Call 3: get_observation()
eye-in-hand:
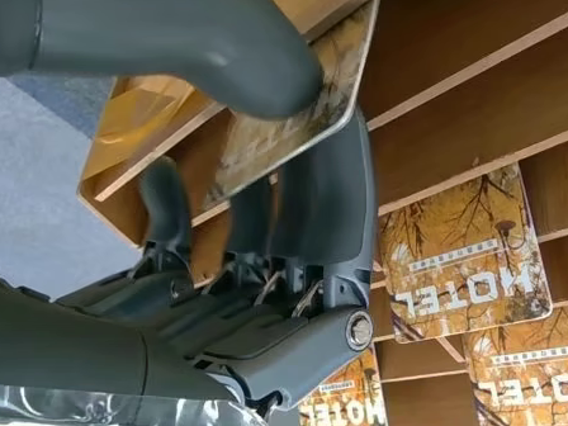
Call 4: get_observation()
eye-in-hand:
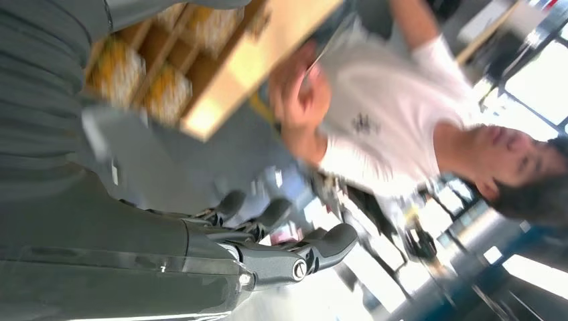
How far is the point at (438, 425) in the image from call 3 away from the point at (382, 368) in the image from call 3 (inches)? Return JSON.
{"value_in": 1.3}
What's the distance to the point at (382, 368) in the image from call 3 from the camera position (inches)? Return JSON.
{"value_in": 8.9}
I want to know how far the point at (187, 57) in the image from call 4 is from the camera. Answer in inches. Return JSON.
{"value_in": 11.0}
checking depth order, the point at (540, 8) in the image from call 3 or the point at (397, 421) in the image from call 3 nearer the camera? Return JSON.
{"value": "point at (540, 8) in the image from call 3"}
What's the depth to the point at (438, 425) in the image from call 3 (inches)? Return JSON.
{"value_in": 8.6}
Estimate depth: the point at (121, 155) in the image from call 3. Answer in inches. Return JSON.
{"value_in": 8.3}
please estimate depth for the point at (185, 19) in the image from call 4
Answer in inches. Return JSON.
{"value_in": 10.2}
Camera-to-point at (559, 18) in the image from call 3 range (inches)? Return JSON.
{"value_in": 4.2}
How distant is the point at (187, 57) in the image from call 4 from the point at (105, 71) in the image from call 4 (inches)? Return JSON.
{"value_in": 2.9}
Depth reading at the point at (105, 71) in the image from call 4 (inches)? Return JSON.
{"value_in": 10.2}
